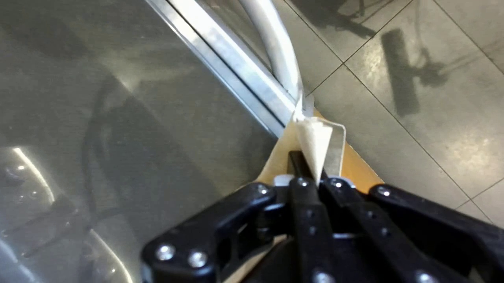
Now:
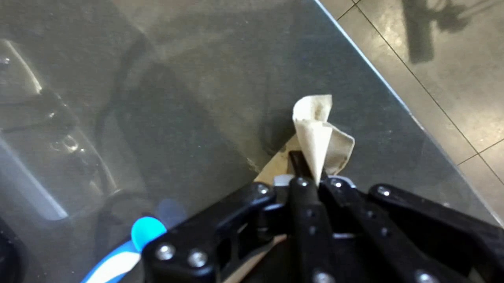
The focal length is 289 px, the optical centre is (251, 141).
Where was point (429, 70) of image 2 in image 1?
[417, 122]
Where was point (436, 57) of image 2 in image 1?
[422, 110]
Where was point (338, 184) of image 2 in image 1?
on the gripper
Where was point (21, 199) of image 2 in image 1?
out of view
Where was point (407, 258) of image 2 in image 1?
on the gripper
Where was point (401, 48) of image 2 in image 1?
[388, 102]
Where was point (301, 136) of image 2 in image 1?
moved
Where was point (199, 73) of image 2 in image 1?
hidden
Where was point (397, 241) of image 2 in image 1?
on the gripper
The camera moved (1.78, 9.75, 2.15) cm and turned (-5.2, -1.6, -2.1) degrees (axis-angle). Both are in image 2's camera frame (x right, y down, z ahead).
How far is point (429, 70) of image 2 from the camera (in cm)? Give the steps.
In image 1: (417, 122)
Lens distortion: small
Without the rotation = (417, 122) rotated by (5.2, 1.6, 2.1) degrees = (431, 101)
Shift in y = 101 - 70 = 31 px
Pixels from centre = 101 - 141 = -40 px
Depth = (focal length * move down - pixels from centre * move ahead) / shift = (289 * 9.75 - (-40) * 2.15) / 31 = (2817.75 - (-86)) / 31 = 2903.75 / 31 = 93.7 cm
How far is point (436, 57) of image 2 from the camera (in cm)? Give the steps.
In image 1: (422, 110)
Lens distortion: small
Without the rotation = (422, 110) rotated by (5.2, 1.6, 2.1) degrees = (437, 89)
Shift in y = 89 - 57 = 32 px
Pixels from centre = 89 - 141 = -52 px
Depth = (focal length * move down - pixels from centre * move ahead) / shift = (289 * 9.75 - (-52) * 2.15) / 32 = (2817.75 - (-111.8)) / 32 = 2929.55 / 32 = 91.5 cm
